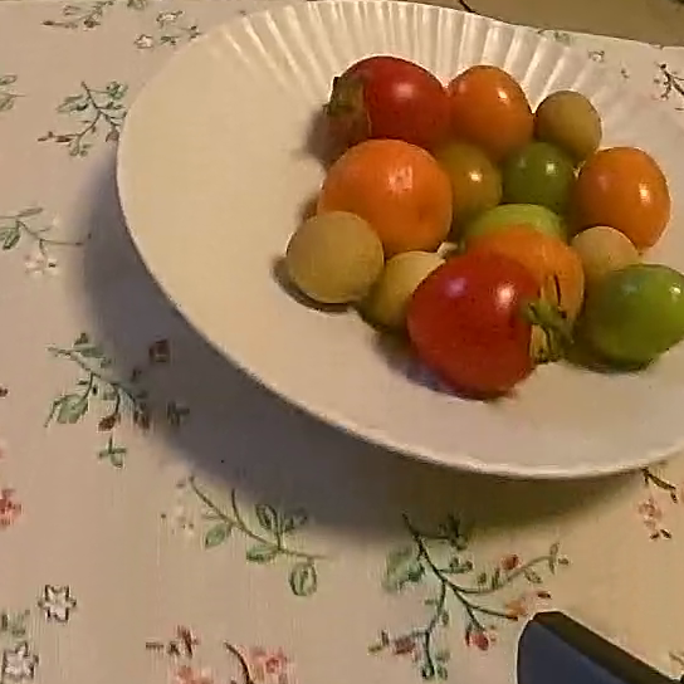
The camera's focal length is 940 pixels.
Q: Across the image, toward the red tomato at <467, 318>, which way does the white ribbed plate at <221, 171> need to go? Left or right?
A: right
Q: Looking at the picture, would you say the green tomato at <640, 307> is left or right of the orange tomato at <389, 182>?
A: right
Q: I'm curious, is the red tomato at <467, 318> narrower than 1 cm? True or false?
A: false
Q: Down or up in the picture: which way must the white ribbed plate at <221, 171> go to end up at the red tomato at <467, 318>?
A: down
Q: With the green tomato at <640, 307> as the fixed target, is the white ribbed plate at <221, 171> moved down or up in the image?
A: down
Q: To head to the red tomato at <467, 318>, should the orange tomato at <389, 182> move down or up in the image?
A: down
